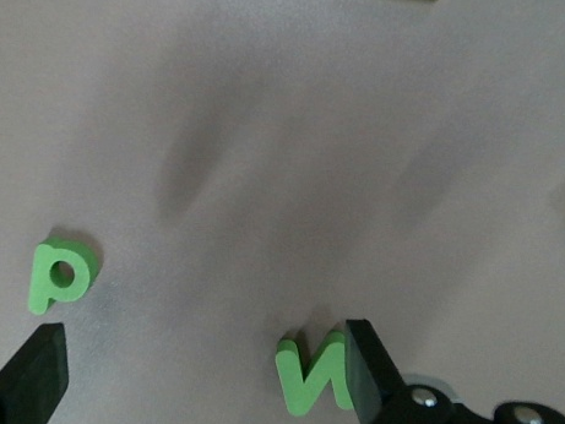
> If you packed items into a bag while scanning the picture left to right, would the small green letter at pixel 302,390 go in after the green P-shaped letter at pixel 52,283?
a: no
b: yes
b: yes
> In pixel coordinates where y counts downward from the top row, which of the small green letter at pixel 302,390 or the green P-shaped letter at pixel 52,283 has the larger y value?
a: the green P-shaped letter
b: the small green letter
b: the small green letter
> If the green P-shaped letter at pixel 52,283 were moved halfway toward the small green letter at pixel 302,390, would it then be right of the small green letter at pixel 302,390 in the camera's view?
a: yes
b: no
b: no
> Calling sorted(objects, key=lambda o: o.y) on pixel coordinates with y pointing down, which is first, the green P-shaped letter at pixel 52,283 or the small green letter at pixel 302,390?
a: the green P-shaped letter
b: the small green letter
a: the green P-shaped letter
